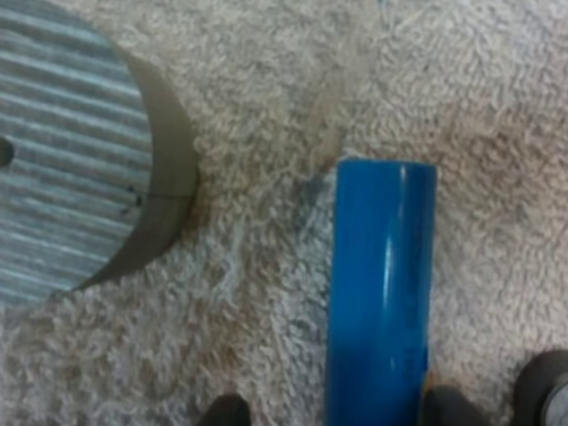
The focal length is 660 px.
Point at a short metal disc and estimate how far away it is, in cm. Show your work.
Position in the image: (44, 149)
Edge pixels: (52, 5), (52, 291)
Span in pixels = 291 - 5 = 286 px
Actual span ≈ 4.4 cm
Distance from the camera = focal length · actual span / span in pixels = 660 · 4.4 / 286 = 10.2 cm
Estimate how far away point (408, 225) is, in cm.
11.4
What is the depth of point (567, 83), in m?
0.125
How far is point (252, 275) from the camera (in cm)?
13.0
